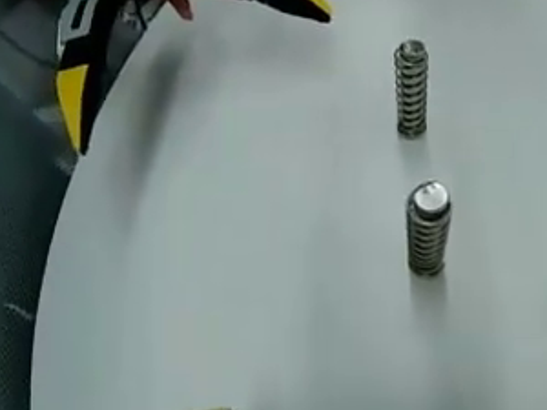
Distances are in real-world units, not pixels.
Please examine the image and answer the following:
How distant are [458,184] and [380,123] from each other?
2.36 inches

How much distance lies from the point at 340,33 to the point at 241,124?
4.07 inches

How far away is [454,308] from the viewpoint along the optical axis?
0.147 metres

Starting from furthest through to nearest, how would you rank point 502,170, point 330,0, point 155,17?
point 155,17
point 330,0
point 502,170

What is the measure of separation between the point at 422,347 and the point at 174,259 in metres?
0.136

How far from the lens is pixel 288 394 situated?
6.00 inches

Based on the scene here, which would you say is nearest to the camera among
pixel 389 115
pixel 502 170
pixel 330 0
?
pixel 502 170

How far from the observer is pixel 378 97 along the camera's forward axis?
222 mm

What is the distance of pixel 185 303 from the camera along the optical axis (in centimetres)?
19.2

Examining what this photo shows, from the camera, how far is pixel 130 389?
0.589 ft

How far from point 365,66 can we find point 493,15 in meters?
0.119

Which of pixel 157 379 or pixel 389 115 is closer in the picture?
pixel 157 379

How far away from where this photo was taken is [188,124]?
10.30 inches

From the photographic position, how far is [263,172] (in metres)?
0.217

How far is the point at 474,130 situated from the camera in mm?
190

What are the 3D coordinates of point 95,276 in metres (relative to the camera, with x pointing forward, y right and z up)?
(0.225, -0.116, -0.039)

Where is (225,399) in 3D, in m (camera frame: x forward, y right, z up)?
(0.161, -0.027, -0.085)

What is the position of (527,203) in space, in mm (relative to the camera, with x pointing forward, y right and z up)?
(159, 122, 4)

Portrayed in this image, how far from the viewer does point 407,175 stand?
188mm

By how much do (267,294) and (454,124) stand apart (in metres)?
0.136

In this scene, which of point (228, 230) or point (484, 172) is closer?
point (484, 172)

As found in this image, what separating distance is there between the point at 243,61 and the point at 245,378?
0.220 m

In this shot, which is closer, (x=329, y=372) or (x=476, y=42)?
(x=329, y=372)
